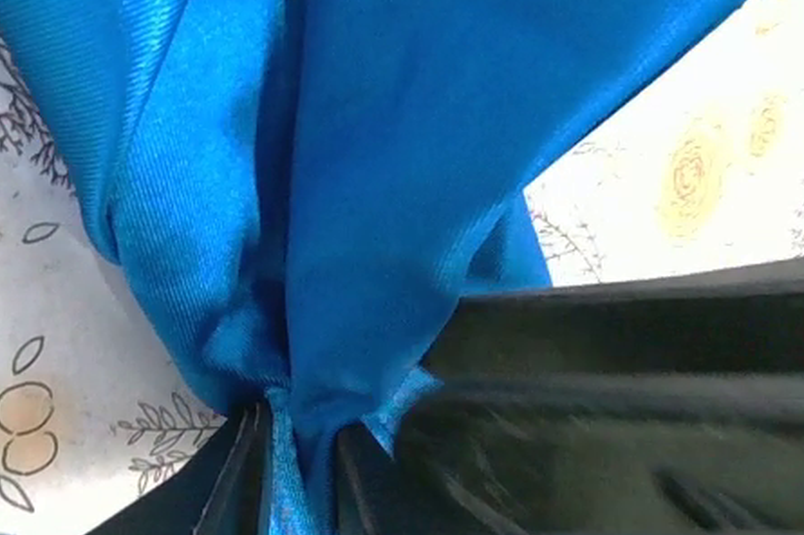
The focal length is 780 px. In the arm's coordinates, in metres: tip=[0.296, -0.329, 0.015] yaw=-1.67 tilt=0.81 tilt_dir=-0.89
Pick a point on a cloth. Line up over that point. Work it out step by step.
Cloth: pixel (313, 51)
Spot straight below the gripper: (292, 418)
Gap right in the image ≈ 0.002 m
Gap up in the image ≈ 0.067 m
Image right, in the arm's axes = (cos(yaw), sin(yaw)) = (cos(-1.67), sin(-1.67)) = (-0.099, -0.995)
Image up, in the arm's axes = (-sin(yaw), cos(yaw)) = (0.995, -0.099)
Move = gap right · image right + gap up · image up = 0.002 · (-0.099, -0.995) + 0.067 · (0.995, -0.099) = (0.066, -0.009) m
New position = tip + move = (0.296, -0.329) + (0.066, -0.009) = (0.362, -0.338) m
Distance to move = √(0.066² + (-0.009)²) = 0.067 m
Lined up to begin with (within 0.02 m)? 0.067 ≥ 0.02, so no
